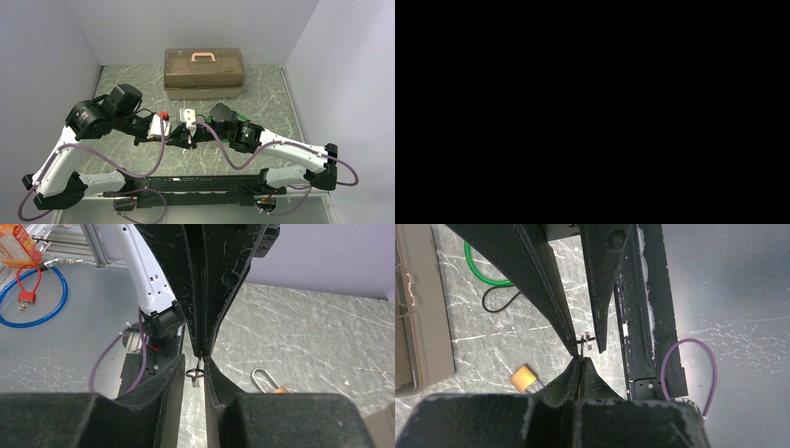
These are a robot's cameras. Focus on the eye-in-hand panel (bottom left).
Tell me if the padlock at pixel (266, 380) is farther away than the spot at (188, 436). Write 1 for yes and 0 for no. 1
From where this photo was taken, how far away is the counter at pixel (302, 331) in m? 0.594
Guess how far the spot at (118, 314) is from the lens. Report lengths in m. 0.564
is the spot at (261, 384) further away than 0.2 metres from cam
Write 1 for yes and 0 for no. 1
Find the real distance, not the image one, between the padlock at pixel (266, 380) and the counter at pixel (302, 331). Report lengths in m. 0.206
